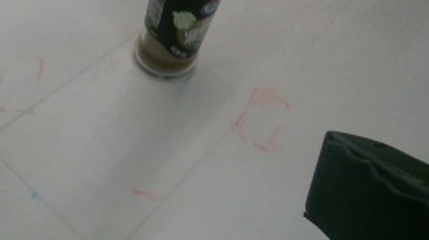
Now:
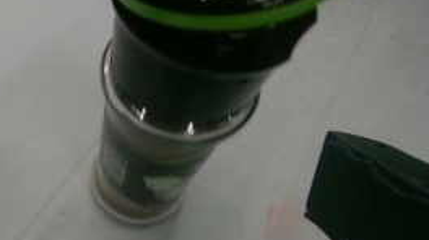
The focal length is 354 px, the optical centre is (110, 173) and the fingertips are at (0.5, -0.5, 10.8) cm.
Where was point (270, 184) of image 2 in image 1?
[259, 75]
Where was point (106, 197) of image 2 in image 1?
[144, 51]
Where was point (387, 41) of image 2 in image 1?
[370, 7]
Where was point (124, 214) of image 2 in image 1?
[154, 68]
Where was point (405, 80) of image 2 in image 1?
[377, 34]
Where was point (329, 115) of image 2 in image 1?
[311, 45]
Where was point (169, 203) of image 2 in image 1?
[185, 57]
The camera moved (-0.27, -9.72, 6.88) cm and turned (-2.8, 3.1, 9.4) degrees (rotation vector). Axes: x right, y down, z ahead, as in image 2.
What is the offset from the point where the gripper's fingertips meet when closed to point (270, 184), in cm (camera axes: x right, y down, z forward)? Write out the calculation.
In image 1: (259, 75)
Lens distortion: small
Without the rotation = (259, 75) rotated by (2.8, -3.1, -9.4) degrees = (220, 37)
Parallax in y = 37 − 184 = -147 px
Pixels from centre = 37 − 173 = -136 px
Depth = (focal length × move down − pixels from centre × move ahead) / parallax = (354 × (-9.72) − (-136) × 6.88) / (-147) = (-3440.88 − (-935.68)) / (-147) = -2505.2 / (-147) = 17.0 cm
Right of the camera = (x − centre x) × depth / focal length = (270 − 110) × 17.0 / 354 = 7.7 cm
Down from the camera = (y − centre y) × depth / focal length = (184 − 173) × 17.0 / 354 = 0.5 cm
Offset = (right, down, depth) − fingertips = (7.7, 0.5, 17.0) − (0.5, -0.5, 10.8) = (7.2, 1.0, 6.2) cm
Between the fingers? no
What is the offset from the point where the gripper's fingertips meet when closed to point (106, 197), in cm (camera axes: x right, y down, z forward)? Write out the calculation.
In image 1: (144, 51)
Lens distortion: small
Without the rotation = (144, 51) rotated by (2.8, -3.1, -9.4) degrees = (103, 29)
Parallax in y = 29 − 197 = -168 px
Pixels from centre = 29 − 173 = -144 px
Depth = (focal length × move down − pixels from centre × move ahead) / parallax = (354 × (-9.72) − (-144) × 6.88) / (-168) = (-3440.88 − (-990.72)) / (-168) = -2450.16 / (-168) = 14.6 cm
Right of the camera = (x − centre x) × depth / focal length = (106 − 110) × 14.6 / 354 = -0.2 cm
Down from the camera = (y − centre y) × depth / focal length = (197 − 173) × 14.6 / 354 = 1.0 cm
Offset = (right, down, depth) − fingertips = (-0.2, 1.0, 14.6) − (0.5, -0.5, 10.8) = (-0.7, 1.5, 3.8) cm
Between the fingers? no
